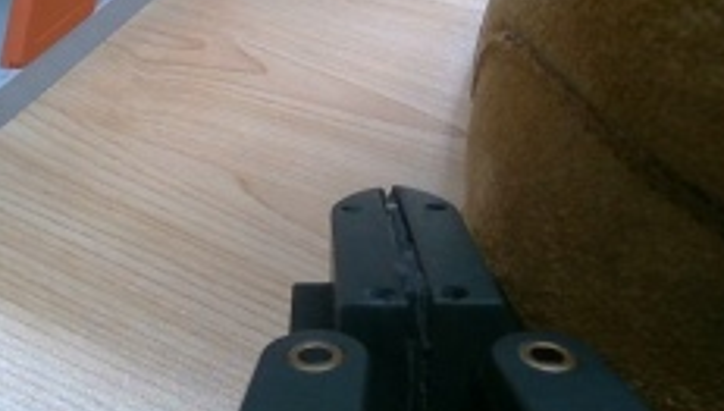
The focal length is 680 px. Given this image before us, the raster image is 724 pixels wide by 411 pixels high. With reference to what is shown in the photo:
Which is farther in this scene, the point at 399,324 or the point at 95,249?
the point at 95,249

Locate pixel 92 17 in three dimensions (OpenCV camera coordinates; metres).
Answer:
(-0.091, -0.063, 0.224)

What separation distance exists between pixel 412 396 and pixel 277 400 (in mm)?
22

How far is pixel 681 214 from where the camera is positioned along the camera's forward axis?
0.092m

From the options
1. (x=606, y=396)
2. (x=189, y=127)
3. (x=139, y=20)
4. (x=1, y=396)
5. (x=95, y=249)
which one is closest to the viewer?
(x=606, y=396)

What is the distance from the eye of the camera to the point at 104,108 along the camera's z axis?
21.2 centimetres

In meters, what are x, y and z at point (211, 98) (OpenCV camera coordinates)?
(-0.049, -0.035, 0.220)

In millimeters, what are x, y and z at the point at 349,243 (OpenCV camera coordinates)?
(-2, 5, 94)

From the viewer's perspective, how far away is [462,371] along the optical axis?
0.080m

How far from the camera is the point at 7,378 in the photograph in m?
0.150

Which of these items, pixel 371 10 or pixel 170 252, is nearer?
pixel 170 252

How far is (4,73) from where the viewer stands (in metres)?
0.200

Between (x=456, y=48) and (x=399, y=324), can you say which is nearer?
(x=399, y=324)

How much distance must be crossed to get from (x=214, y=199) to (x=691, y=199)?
0.421 feet

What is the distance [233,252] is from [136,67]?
8.6 cm

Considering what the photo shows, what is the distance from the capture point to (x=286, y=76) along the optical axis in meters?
0.232

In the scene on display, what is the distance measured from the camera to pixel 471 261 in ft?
0.291

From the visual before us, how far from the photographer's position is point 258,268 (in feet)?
0.584

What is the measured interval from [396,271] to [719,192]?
4.7 cm

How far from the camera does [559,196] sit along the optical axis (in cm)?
9.6

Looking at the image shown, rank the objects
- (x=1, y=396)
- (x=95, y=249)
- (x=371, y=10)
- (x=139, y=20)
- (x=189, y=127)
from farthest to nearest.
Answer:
(x=371, y=10) → (x=139, y=20) → (x=189, y=127) → (x=95, y=249) → (x=1, y=396)

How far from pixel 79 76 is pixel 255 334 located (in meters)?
0.114
